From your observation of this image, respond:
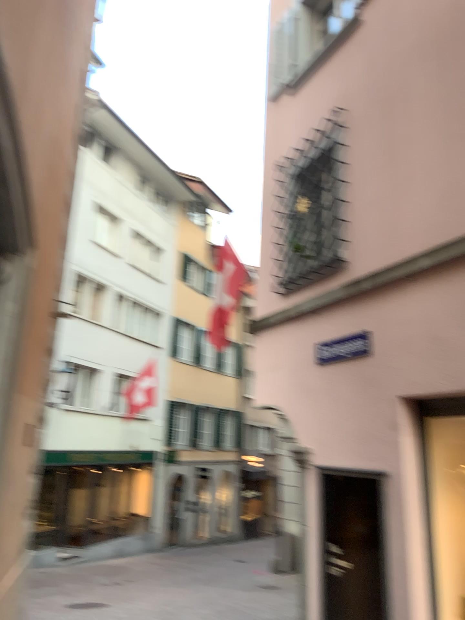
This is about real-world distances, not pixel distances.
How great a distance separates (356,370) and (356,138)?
7.26 ft

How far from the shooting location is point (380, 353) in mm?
4219

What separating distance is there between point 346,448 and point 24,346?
281 cm

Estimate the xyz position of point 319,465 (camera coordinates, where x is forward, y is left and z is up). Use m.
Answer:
(4.70, -0.78, -1.42)

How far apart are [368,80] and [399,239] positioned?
178 centimetres

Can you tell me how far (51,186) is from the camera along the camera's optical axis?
301 cm

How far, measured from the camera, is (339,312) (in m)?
4.82

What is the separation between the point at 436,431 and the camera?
3.94 m

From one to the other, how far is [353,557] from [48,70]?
403cm

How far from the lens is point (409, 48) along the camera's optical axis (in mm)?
4430

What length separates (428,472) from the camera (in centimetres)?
397

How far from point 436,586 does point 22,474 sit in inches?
120

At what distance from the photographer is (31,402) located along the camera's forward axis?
330 cm

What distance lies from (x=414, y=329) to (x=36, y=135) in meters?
2.90

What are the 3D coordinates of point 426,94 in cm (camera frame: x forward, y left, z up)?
(415, -155, 171)

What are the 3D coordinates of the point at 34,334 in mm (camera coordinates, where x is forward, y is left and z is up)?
(3107, 1197, -156)

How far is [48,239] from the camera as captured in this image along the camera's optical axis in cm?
308

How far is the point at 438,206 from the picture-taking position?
12.6 feet
